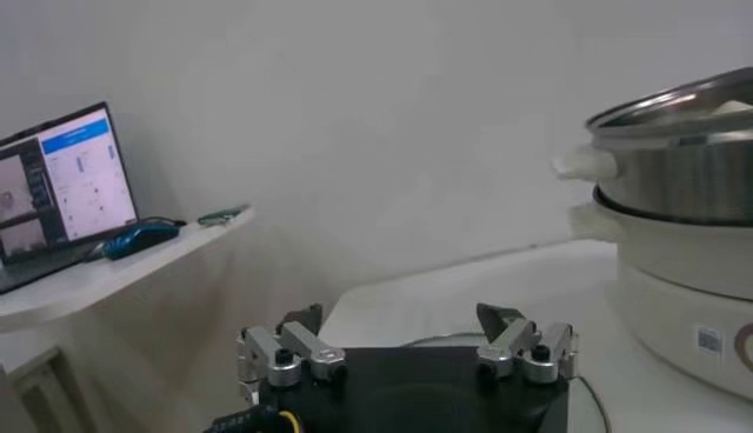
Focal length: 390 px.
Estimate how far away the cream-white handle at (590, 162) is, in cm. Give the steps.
True size ~ 6.1 cm
Endpoints: (551, 162), (615, 162)
Size in pixels = 615 - 551 = 64 px
Depth = focal length * true size / size in pixels = 390 * 6.1 / 64 = 37.2 cm
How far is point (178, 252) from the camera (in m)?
0.48
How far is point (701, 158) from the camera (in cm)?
25.7
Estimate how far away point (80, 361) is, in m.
1.00
